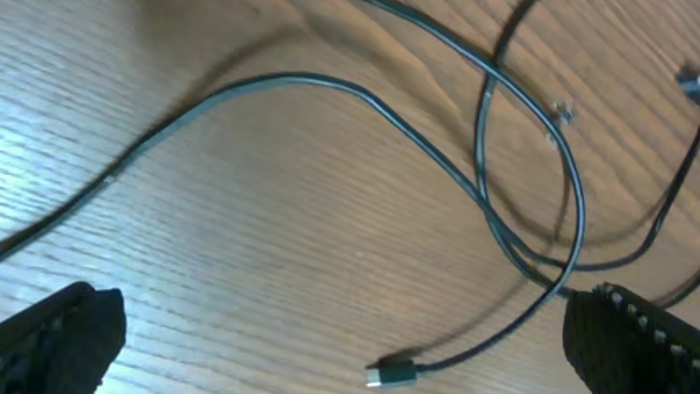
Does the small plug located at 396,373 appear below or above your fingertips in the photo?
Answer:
below
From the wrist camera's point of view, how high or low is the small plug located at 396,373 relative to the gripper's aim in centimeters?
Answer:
down 17.7 cm
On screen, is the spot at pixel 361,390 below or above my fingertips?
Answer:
below
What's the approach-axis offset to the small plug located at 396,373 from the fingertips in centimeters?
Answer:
13.1 cm
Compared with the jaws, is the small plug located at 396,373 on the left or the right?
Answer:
right
